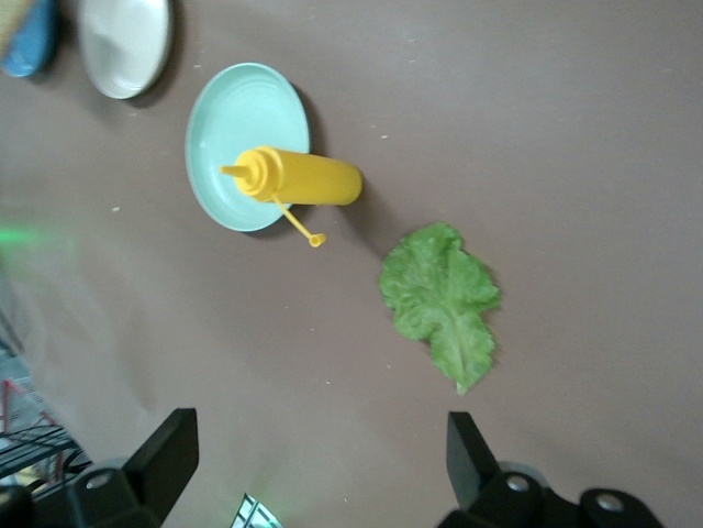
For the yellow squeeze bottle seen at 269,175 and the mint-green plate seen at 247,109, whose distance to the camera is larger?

The mint-green plate.

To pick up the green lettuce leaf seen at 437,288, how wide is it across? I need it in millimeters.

138 mm.

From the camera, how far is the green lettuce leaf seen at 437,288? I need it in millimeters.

420 mm.

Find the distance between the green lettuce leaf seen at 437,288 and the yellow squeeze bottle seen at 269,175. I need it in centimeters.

19.4 cm.

